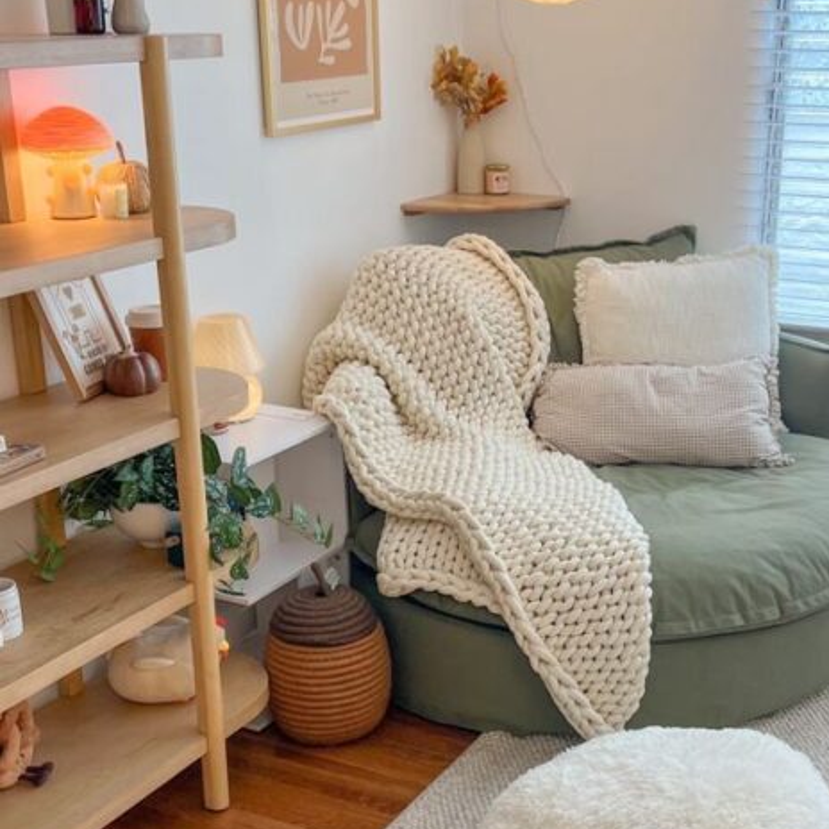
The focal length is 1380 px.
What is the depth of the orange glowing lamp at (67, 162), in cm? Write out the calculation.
Endpoints: (67, 104), (67, 219)
True size ~ 19.1 cm
Apparent size = 219 - 104 = 115 px
Distance = focal length * true size / apparent size = 1380 * 19.1 / 115 = 229.2 cm
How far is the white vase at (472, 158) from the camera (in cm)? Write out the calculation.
Endpoints: (471, 120), (469, 196)
True size ~ 21.1 cm
Apparent size = sqrt((471 - 469)**2 + (196 - 120)**2) = 76 px
Distance = focal length * true size / apparent size = 1380 * 21.1 / 76 = 383.1 cm
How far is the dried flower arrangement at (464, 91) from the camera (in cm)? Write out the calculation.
Endpoints: (436, 52), (505, 105)
True size ~ 23.7 cm
Apparent size = sqrt((505 - 436)**2 + (105 - 52)**2) = 87 px
Distance = focal length * true size / apparent size = 1380 * 23.7 / 87 = 375.9 cm
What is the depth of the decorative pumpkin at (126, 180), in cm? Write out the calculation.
Endpoints: (118, 140), (118, 219)
True size ~ 13.5 cm
Apparent size = 219 - 140 = 79 px
Distance = focal length * true size / apparent size = 1380 * 13.5 / 79 = 235.8 cm
